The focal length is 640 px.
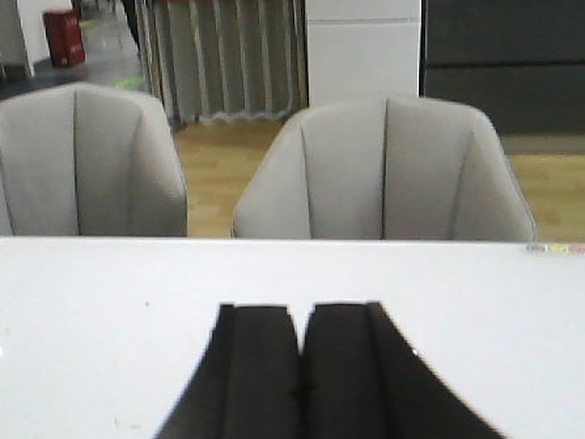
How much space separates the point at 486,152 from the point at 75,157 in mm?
795

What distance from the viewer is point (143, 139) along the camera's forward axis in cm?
122.4

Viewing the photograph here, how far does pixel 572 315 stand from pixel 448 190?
0.328m

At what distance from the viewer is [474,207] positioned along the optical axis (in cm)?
100.4

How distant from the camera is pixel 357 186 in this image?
1112 millimetres

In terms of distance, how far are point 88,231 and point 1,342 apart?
22.06 inches

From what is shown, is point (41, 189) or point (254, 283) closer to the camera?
point (254, 283)

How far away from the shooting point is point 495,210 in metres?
0.972

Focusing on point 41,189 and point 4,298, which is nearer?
point 4,298

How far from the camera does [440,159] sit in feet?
3.443

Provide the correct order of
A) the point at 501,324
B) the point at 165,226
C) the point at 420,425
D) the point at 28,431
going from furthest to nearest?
the point at 165,226 → the point at 501,324 → the point at 28,431 → the point at 420,425

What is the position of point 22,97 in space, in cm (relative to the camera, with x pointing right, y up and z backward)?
(-54.5, 24.6, -129.6)

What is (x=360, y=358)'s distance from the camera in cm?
10.6

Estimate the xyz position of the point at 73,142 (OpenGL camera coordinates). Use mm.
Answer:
(-440, 156, -1294)

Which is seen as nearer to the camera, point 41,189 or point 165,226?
point 165,226

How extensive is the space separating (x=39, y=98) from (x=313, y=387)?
1.318 metres

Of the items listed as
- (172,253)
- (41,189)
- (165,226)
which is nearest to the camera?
(172,253)

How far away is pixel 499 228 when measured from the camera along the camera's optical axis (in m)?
0.965

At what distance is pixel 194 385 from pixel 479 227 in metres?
0.945

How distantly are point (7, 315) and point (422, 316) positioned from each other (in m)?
0.514

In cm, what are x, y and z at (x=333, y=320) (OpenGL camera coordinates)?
(0.7, -1.8, -11.6)

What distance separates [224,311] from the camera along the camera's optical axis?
11.9 centimetres

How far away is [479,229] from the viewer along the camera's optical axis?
3.259 ft
